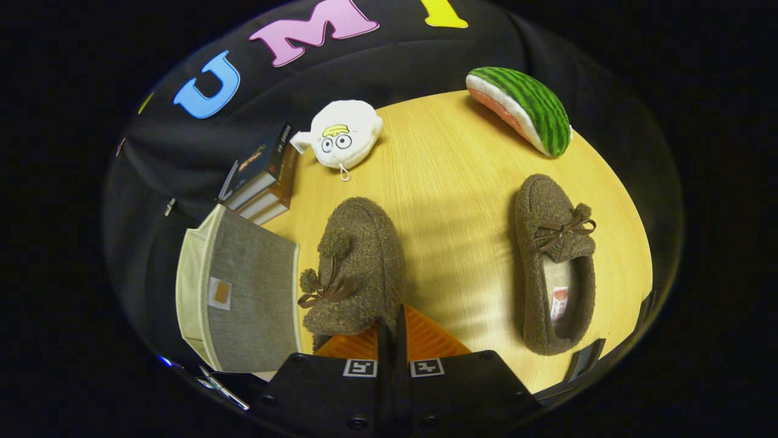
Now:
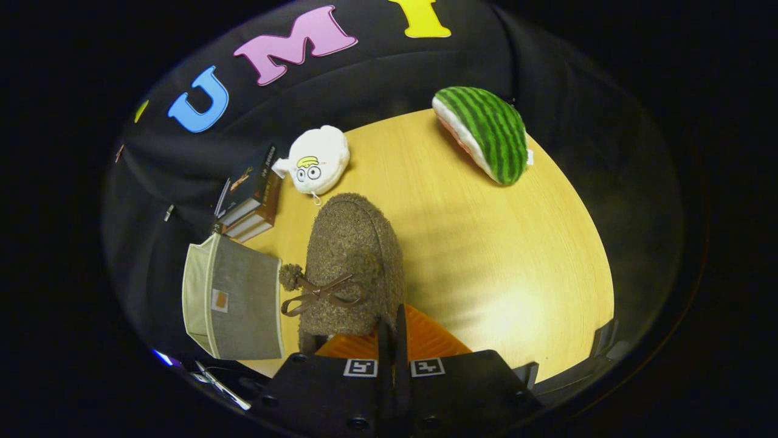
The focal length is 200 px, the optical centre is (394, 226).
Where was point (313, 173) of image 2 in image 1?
[343, 141]
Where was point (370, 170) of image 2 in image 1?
[404, 144]
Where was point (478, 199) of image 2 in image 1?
[530, 170]
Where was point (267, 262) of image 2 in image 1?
[282, 246]
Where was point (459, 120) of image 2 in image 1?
[504, 92]
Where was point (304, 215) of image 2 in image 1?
[327, 193]
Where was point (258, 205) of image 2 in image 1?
[272, 182]
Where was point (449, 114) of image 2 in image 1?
[491, 88]
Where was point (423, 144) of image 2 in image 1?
[459, 119]
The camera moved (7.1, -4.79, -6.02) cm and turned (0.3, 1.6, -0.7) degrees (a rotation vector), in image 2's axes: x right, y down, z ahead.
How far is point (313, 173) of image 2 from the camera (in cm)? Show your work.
In image 1: (343, 141)
Lens distortion: too large to triangulate
Estimated depth ~ 39.0 cm
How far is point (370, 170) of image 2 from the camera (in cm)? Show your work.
In image 1: (404, 144)
Lens distortion: too large to triangulate
Estimated depth ~ 44.4 cm
